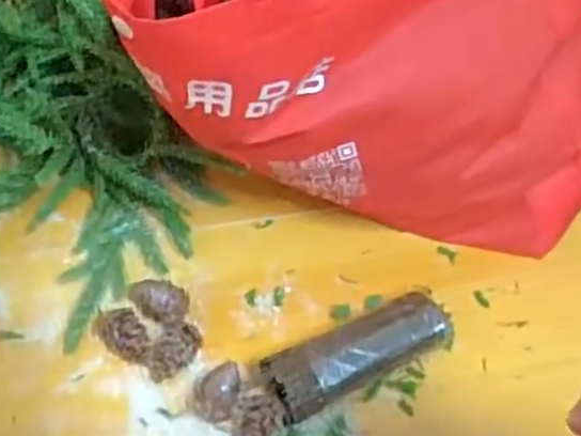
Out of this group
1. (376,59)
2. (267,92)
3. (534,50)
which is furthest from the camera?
(534,50)

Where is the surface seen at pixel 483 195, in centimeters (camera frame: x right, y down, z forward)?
(11.7, -1.4, 47.2)

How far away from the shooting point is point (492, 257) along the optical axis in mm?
507

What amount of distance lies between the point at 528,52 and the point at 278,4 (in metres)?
0.185

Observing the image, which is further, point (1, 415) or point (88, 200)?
point (88, 200)

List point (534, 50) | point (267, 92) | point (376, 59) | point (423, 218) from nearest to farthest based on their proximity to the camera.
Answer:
point (267, 92)
point (376, 59)
point (534, 50)
point (423, 218)

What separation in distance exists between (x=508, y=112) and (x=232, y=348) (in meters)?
0.210

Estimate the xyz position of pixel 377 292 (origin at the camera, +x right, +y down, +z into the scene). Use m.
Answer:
(0.054, 0.046, 0.482)

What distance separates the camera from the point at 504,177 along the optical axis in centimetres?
46.9

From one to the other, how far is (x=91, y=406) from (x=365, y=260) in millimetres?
189

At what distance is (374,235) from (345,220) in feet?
0.072

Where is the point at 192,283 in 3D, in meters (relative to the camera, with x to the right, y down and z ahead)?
(-0.059, 0.040, 0.469)

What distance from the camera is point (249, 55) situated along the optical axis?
1.110 feet

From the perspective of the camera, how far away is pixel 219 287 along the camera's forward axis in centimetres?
46.9

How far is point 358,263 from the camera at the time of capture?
0.491 meters

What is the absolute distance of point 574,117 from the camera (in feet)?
1.564

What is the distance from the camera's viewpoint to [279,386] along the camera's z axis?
0.411 metres

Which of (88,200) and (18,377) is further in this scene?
(88,200)

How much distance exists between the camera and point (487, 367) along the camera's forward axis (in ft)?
1.517

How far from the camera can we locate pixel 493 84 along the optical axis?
0.429m

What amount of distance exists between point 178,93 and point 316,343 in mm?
158

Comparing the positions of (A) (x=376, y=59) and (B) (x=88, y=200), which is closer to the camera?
(A) (x=376, y=59)

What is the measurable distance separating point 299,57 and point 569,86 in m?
0.197
